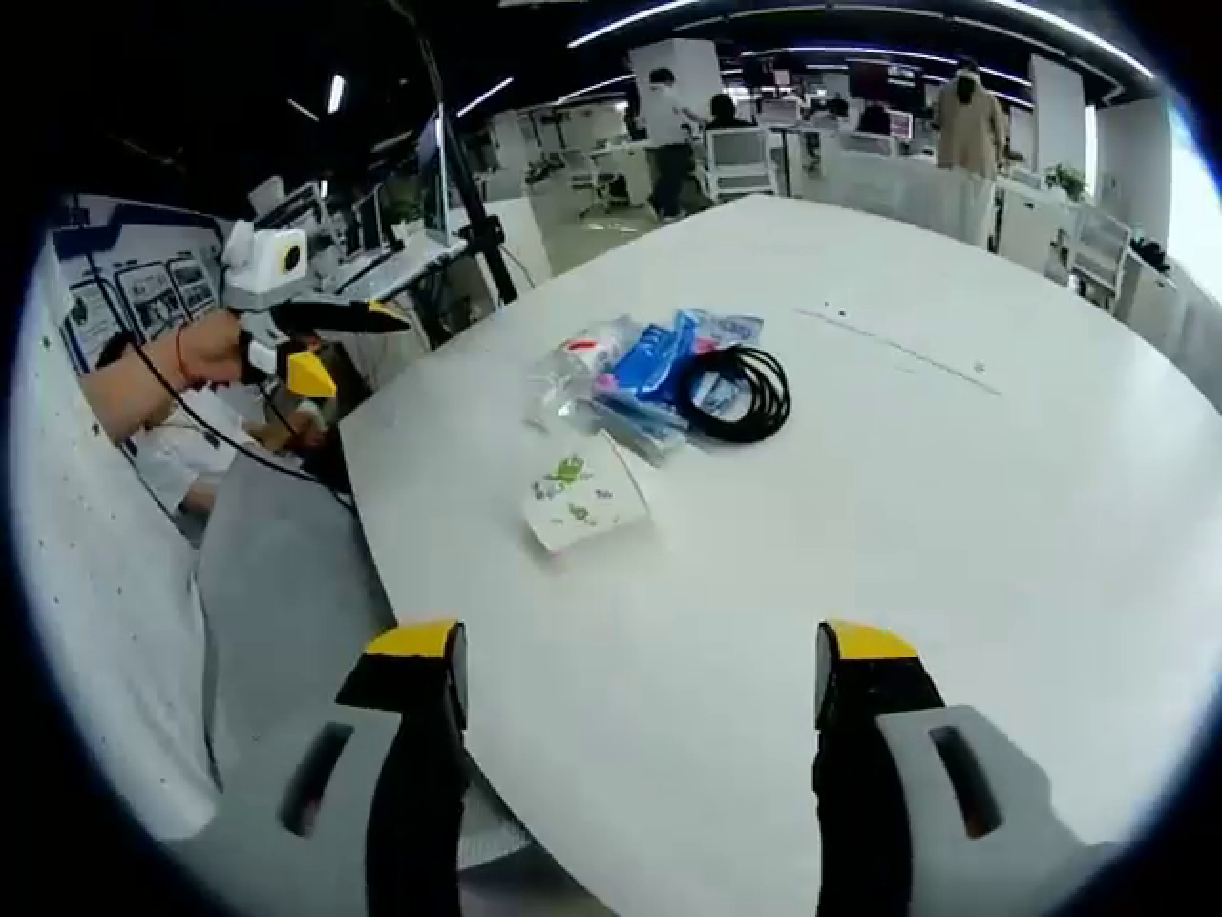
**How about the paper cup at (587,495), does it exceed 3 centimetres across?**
Yes.

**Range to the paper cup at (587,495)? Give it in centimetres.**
About 27.1 centimetres.

